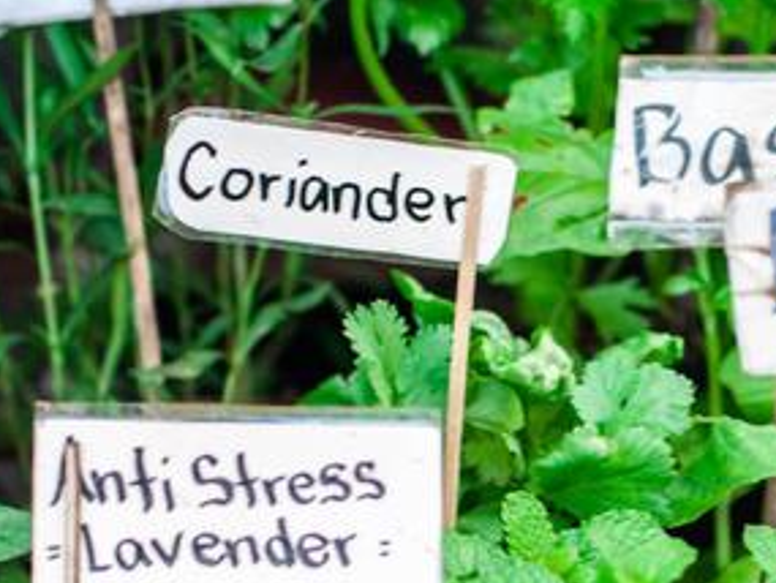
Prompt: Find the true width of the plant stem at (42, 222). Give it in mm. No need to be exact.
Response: 3

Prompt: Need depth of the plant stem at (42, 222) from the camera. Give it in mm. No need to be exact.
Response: 915

